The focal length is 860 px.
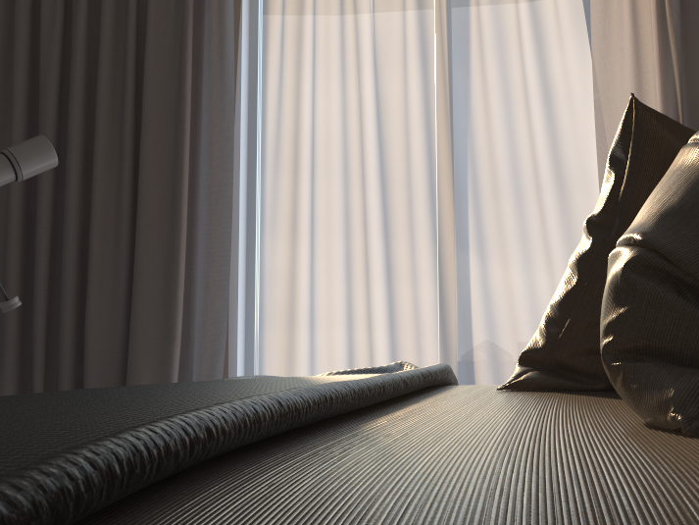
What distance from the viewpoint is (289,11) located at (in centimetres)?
349

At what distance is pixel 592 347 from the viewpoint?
3.84 feet

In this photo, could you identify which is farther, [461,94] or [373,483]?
[461,94]

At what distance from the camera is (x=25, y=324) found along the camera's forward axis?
3465mm

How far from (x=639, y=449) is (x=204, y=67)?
10.5 ft

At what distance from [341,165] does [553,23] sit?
3.39ft

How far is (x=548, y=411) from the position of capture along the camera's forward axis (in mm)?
852

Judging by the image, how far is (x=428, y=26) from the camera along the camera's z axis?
3.45 meters

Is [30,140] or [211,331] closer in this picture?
[30,140]

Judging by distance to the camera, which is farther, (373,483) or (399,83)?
(399,83)

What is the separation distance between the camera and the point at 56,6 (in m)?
3.54

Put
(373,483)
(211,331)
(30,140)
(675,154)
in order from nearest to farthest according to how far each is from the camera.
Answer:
(373,483)
(675,154)
(30,140)
(211,331)

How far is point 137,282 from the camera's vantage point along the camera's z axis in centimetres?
332

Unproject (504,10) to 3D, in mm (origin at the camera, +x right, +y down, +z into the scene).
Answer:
(630, -1024, 3442)

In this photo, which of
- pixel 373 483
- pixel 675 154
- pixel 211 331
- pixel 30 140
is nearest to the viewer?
pixel 373 483

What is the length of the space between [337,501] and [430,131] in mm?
3106

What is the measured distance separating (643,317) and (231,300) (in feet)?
9.34

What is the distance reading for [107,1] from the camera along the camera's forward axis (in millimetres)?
3516

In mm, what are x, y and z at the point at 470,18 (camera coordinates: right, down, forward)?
(489, -989, 3442)

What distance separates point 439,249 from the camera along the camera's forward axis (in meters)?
3.37

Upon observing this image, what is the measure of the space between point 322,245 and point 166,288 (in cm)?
61

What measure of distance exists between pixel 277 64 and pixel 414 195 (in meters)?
0.78

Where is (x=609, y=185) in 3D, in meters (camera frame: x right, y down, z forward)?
(0.35, -0.10, 1.15)
